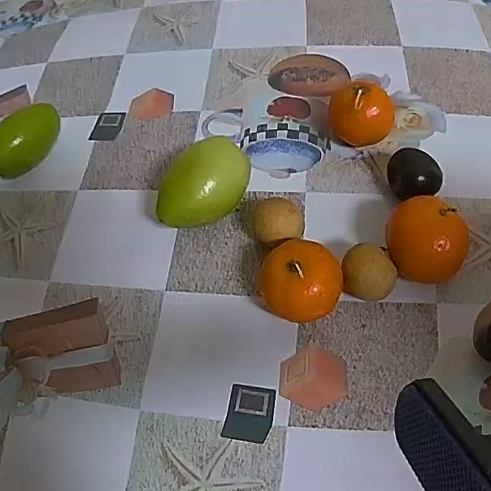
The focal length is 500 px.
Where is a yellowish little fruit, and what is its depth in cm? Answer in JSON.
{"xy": [367, 267], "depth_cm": 20.8}
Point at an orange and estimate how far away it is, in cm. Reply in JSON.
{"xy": [425, 230], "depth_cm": 19.9}
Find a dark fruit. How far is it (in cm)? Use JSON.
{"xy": [411, 171], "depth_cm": 22.9}
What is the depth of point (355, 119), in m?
0.250
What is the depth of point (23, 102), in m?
0.360
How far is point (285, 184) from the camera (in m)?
0.268
